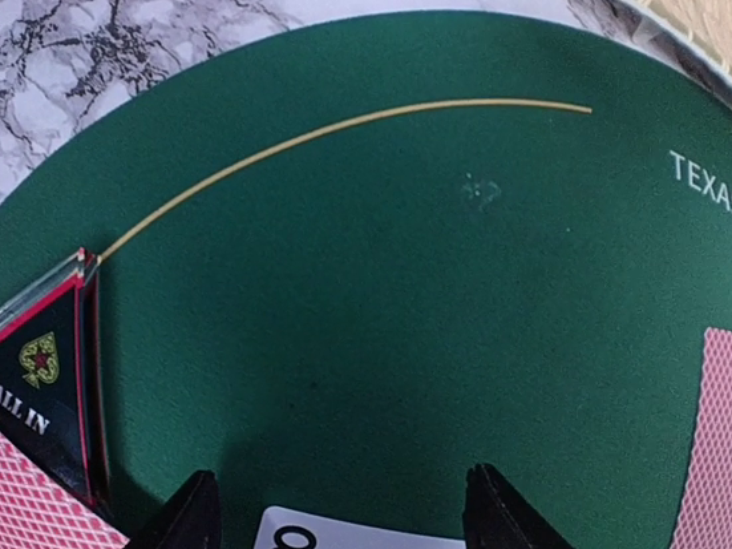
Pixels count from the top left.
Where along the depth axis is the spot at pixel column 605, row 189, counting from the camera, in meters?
about 0.126 meters
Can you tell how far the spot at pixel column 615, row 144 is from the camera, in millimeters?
about 131 millimeters
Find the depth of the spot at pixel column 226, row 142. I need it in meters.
about 0.112 meters
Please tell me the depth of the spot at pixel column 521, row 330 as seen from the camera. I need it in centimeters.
about 11.4 centimeters
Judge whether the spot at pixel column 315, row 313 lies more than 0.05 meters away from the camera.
yes
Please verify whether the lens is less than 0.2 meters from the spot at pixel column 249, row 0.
yes
